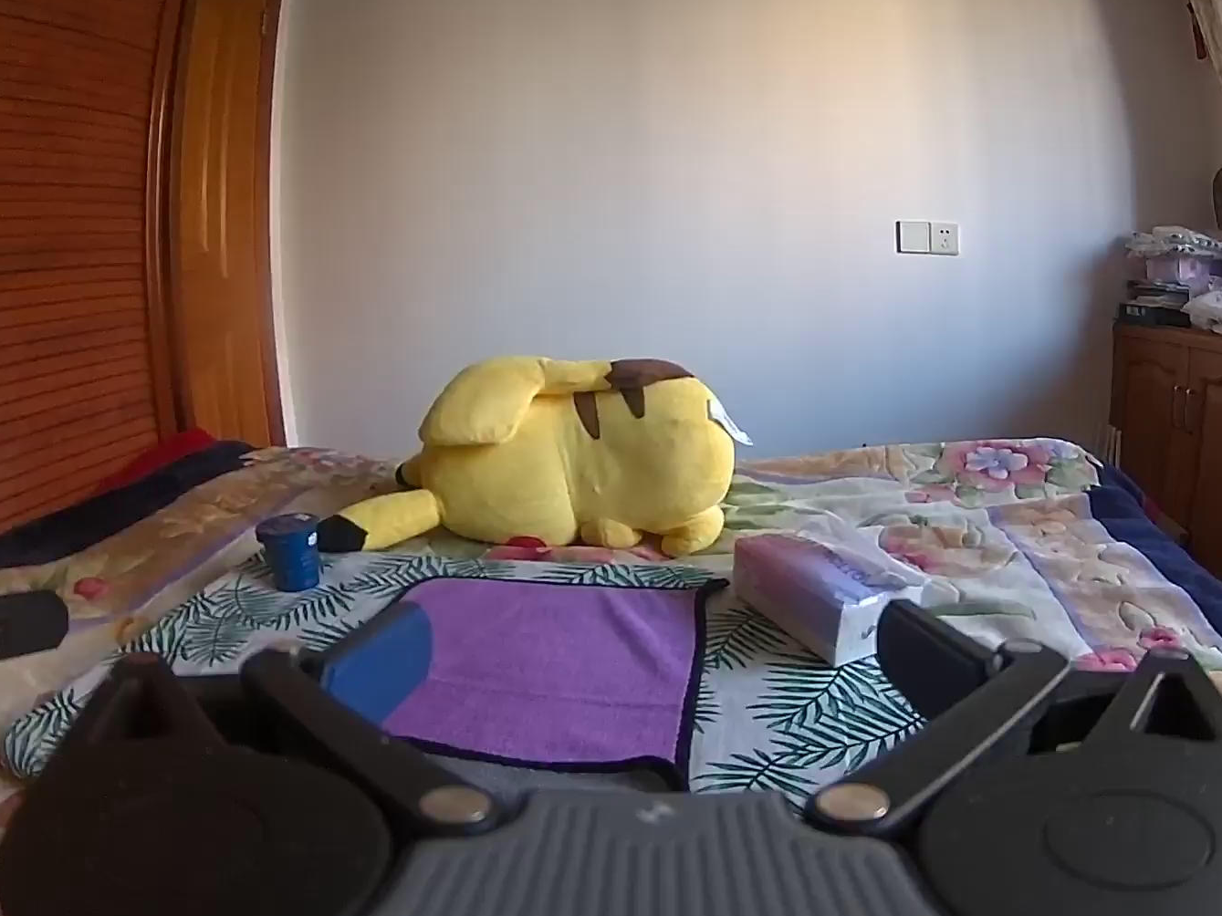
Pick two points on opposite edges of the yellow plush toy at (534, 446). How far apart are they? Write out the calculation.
True size ~ 21.4 cm
Endpoints: (533, 536), (535, 358)
Apparent size = sqrt((535 - 533)**2 + (536 - 358)**2) = 178 px
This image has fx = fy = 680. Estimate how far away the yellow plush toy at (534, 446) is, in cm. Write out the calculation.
Depth = focal length * true size / apparent size = 680 * 21.4 / 178 = 81.8 cm
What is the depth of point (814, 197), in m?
1.643
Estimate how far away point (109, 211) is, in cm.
73.0
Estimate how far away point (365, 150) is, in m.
1.749
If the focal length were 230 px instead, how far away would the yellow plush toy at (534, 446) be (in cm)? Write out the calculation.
Depth = focal length * true size / apparent size = 230 * 21.4 / 178 = 27.7 cm
